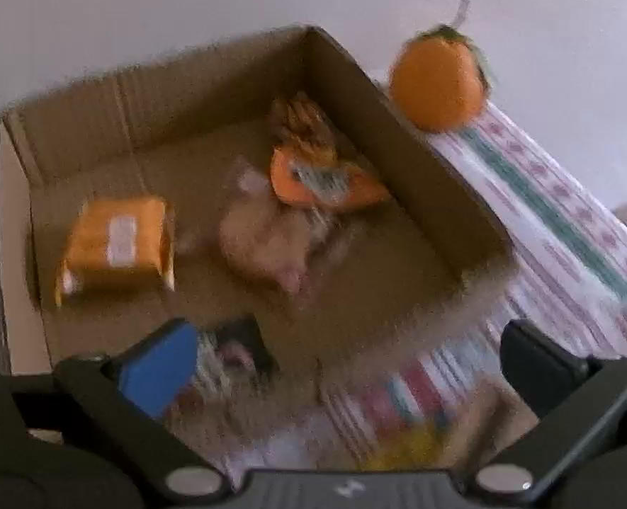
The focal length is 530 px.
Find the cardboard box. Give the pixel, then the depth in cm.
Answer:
(426, 165), 30.8 cm

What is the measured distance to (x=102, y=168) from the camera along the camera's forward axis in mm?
383

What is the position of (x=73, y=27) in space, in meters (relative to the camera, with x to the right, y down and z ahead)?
(-0.168, -0.151, 0.312)

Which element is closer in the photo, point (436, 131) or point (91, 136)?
point (91, 136)

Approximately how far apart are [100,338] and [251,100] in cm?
22.3

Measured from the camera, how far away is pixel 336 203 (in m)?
0.331

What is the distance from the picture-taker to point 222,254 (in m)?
0.310

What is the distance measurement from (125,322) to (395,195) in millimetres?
196

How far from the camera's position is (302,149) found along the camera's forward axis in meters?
0.345

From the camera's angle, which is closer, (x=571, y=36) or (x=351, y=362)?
(x=351, y=362)

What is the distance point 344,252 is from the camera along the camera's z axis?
12.94 inches

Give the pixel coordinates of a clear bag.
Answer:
[270, 243]

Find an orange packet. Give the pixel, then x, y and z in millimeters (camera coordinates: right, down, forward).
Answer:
(118, 246), at (-111, -3, 286)

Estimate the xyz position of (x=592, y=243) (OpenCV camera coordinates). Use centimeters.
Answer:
(20.4, -0.4, 34.9)

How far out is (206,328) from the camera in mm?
284

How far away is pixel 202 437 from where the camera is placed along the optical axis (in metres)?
0.222

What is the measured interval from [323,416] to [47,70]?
29.4 centimetres

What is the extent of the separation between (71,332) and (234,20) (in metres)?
0.248

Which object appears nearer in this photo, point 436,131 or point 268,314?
point 268,314

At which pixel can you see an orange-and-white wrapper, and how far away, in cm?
(320,179), 33.9 cm

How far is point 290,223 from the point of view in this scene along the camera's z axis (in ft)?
1.030
